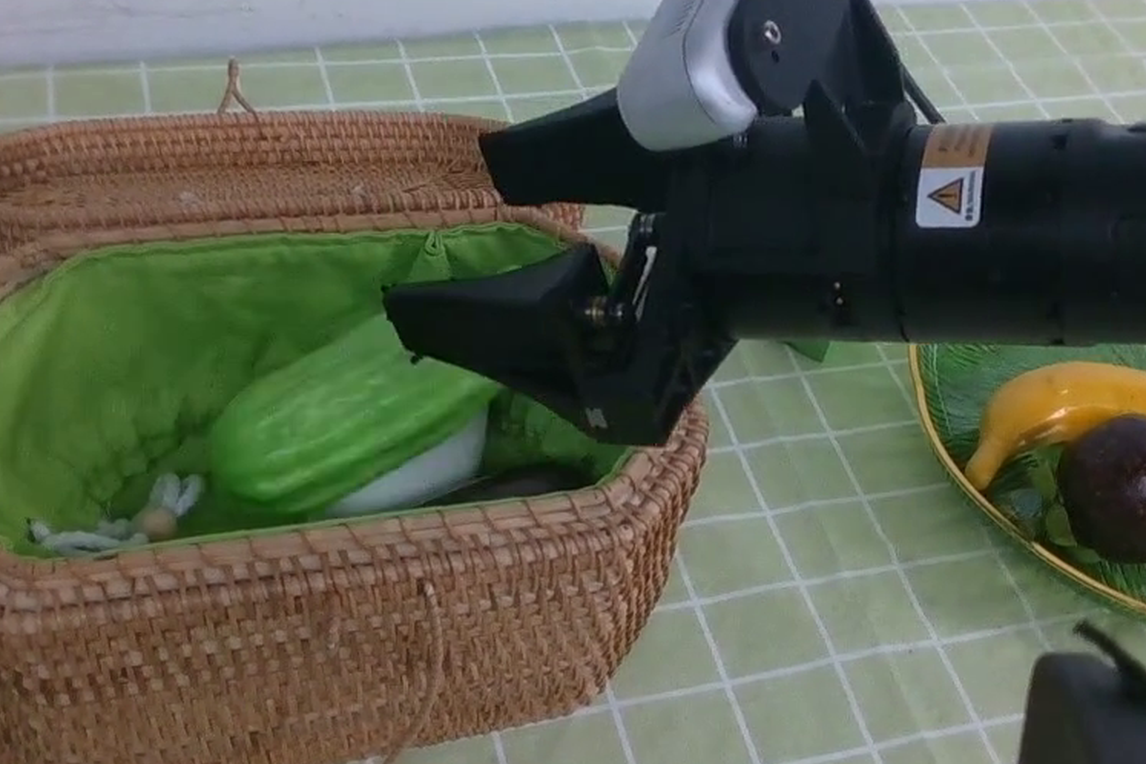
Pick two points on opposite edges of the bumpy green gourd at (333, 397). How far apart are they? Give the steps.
Actual size ~ 5.5 cm
Opposite edges: (308, 353), (378, 477)
Apparent size = sqrt((378 - 308)**2 + (477 - 353)**2) = 142 px
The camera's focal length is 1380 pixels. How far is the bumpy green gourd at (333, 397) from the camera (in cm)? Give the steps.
Depth = focal length * actual size / apparent size = 1380 * 5.5 / 142 = 53.5 cm
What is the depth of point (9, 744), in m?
0.448
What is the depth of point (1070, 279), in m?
0.346
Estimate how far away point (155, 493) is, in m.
0.519
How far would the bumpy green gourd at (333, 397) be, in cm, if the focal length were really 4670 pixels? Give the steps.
Depth = focal length * actual size / apparent size = 4670 * 5.5 / 142 = 180.9 cm
